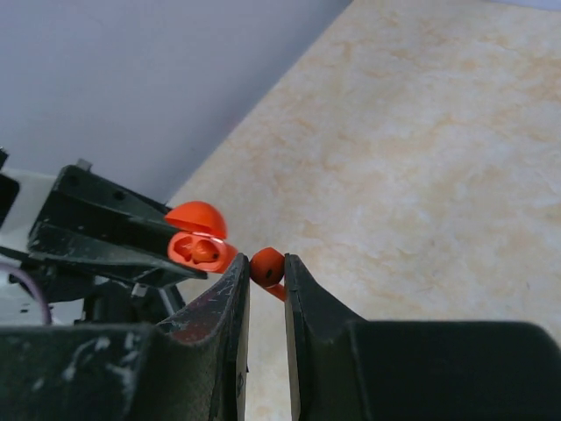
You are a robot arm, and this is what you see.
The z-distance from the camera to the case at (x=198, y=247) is 21cm.
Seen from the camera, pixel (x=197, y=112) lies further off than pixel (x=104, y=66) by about 14cm.
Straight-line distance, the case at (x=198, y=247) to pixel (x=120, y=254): 7cm.
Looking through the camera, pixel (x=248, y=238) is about 59cm away.
